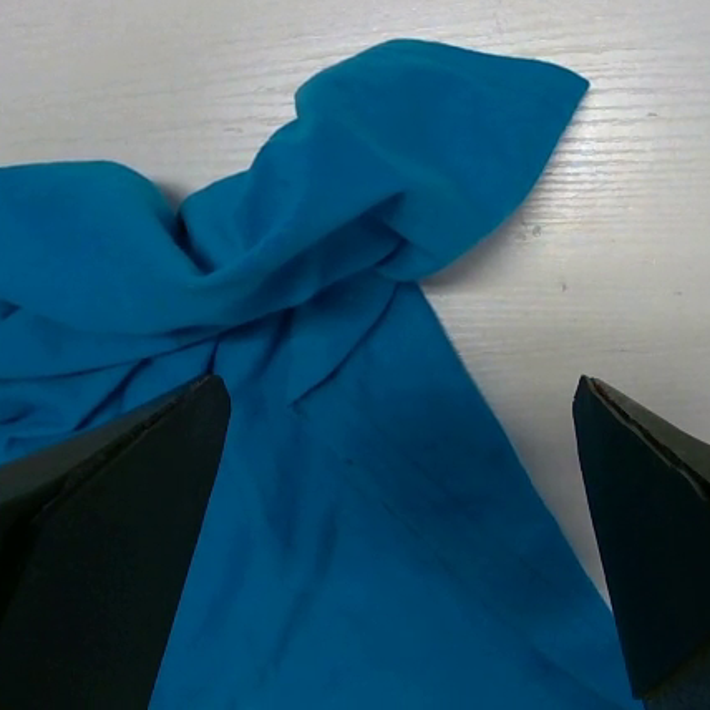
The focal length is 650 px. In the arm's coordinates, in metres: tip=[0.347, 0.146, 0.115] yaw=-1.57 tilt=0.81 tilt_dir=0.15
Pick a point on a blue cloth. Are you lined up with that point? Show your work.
Blue cloth: pixel (384, 564)
Where the gripper would land if lowered straight down: (451, 344)
Gap right in the picture: about -0.027 m
Gap up in the picture: about -0.090 m
Picture right, in the arm's axes = (cos(yaw), sin(yaw)) = (cos(-1.57), sin(-1.57)) = (0.001, -1.000)
Picture up, in the arm's axes = (-sin(yaw), cos(yaw)) = (1.000, 0.001)
Move = gap right * picture right + gap up * picture up = -0.027 * (0.001, -1.000) + (-0.090) * (1.000, 0.001) = (-0.090, 0.027) m
New position = tip + move = (0.347, 0.146) + (-0.090, 0.027) = (0.257, 0.173) m
Length of the move = sqrt((-0.090)^2 + 0.027^2) = 0.094 m
Lined up (within 0.02 m)? 0.094 >= 0.02, so no
